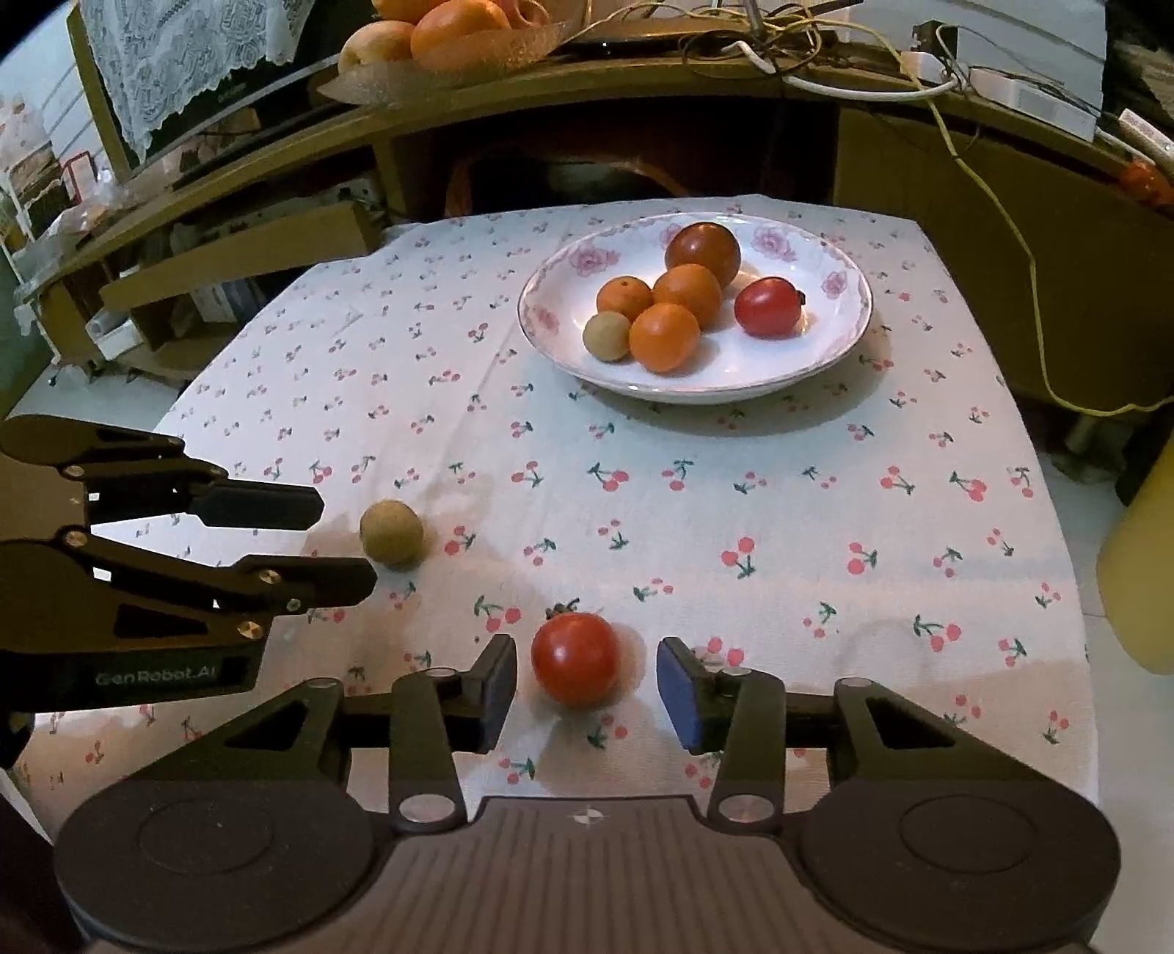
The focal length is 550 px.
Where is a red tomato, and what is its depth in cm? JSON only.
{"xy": [577, 658], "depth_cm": 13.8}
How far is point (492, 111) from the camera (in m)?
0.356
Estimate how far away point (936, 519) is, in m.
0.183
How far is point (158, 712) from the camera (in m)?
0.183
